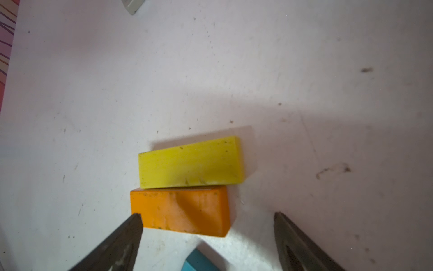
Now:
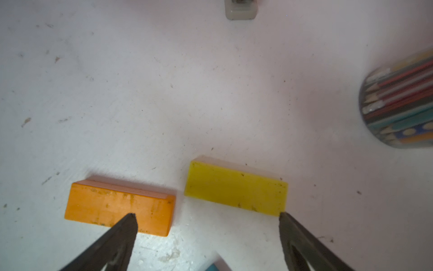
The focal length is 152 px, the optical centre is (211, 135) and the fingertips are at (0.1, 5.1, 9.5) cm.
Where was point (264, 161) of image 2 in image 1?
[206, 113]
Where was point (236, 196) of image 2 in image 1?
[182, 173]
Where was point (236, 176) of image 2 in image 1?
[176, 153]
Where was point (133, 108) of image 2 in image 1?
[102, 135]
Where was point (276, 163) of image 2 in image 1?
[219, 107]
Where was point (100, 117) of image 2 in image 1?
[89, 153]
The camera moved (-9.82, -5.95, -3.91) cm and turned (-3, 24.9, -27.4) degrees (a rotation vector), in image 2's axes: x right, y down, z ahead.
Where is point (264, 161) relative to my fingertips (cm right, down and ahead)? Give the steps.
Match in image 1: (206, 113)
Lens distortion: small
Corrected for the turn = (206, 113) rotated by (3, -24.9, 27.4) degrees = (151, 86)
Parallax in x = 151 - 264 = -113 px
Pixels from centre = 151 - 211 = -60 px
Depth = (focal length * move right - pixels from centre * move ahead) / parallax = (152 * (-9.82) - (-60) * (-3.91)) / (-113) = (-1492.64 - 234.6) / (-113) = -1727.24 / (-113) = 15.3 cm
Right of the camera ≈ 5.3 cm
Down from the camera ≈ 2.4 cm
From the fingertips = (right, down, depth) - fingertips = (5.3, 2.4, 15.3) - (0.1, 5.1, 9.5) = (5.2, -2.7, 5.8) cm
Is that point where the fingertips would close? no
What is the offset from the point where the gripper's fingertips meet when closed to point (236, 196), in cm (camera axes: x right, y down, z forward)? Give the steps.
Match in image 1: (182, 173)
Lens distortion: small
Corrected for the turn = (182, 173) rotated by (3, -24.9, 27.4) degrees = (88, 133)
Parallax in x = 88 - 236 = -148 px
Pixels from centre = 88 - 211 = -123 px
Depth = (focal length * move right - pixels from centre * move ahead) / parallax = (152 * (-9.82) - (-123) * (-3.91)) / (-148) = (-1492.64 - 480.93) / (-148) = -1973.57 / (-148) = 13.3 cm
Right of the camera ≈ 2.2 cm
Down from the camera ≈ 5.0 cm
From the fingertips = (right, down, depth) - fingertips = (2.2, 5.0, 13.3) - (0.1, 5.1, 9.5) = (2.1, -0.1, 3.8) cm
Is that point where the fingertips would close? no
